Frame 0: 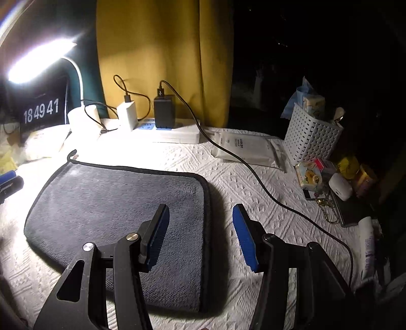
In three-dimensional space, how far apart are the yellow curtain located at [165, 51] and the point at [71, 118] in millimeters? 283 millimeters
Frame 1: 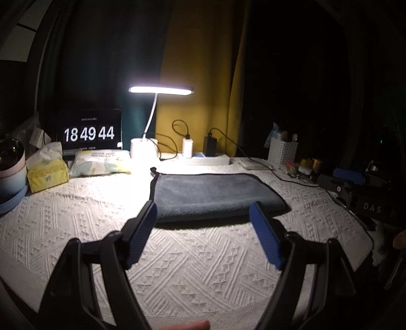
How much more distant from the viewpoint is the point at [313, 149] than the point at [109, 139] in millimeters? 268 millimeters
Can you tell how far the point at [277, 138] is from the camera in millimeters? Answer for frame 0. 370 millimeters
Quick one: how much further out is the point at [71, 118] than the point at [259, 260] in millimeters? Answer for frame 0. 217 millimeters
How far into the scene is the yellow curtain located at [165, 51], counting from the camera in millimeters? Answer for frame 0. 248 millimeters
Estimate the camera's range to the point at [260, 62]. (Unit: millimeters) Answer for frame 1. 530 millimeters
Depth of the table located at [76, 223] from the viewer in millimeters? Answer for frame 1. 189 millimeters
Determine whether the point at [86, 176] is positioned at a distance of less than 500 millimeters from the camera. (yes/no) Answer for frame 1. yes
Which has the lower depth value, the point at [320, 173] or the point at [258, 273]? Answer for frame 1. the point at [258, 273]
